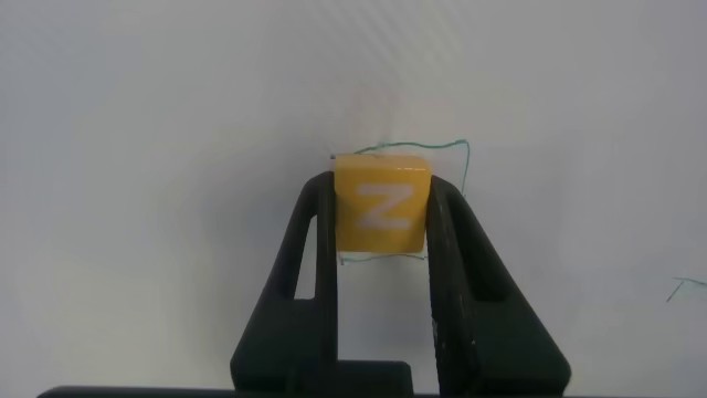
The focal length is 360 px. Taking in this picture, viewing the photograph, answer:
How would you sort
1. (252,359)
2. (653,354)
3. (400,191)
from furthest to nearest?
(653,354), (400,191), (252,359)

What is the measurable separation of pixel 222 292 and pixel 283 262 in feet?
0.253

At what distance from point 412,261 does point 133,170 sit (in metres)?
0.115

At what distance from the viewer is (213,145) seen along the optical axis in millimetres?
129

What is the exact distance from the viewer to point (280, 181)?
0.444ft

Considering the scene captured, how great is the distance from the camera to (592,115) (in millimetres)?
131

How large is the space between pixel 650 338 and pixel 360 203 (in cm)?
17.6

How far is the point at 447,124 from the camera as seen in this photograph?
130 millimetres

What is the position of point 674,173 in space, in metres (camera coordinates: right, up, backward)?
(0.130, 0.012, -0.143)

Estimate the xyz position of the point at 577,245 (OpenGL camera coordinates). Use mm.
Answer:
(98, -19, -155)

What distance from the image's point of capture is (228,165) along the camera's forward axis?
0.132 metres

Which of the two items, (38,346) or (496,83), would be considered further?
(38,346)

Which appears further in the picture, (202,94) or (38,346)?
(38,346)

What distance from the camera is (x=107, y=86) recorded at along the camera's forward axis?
118 millimetres

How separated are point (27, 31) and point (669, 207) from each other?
244 millimetres

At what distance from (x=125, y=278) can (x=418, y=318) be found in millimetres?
129

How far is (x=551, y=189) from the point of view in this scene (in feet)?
0.469

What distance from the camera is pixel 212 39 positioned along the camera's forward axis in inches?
4.50

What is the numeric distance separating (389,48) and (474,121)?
1.59 inches

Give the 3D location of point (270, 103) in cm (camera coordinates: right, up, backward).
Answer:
(-2.8, 3.4, -12.4)

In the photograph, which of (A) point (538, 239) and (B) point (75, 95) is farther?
(A) point (538, 239)

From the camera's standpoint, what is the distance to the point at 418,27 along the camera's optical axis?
11.6 centimetres

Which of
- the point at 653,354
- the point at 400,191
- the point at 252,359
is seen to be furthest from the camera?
the point at 653,354
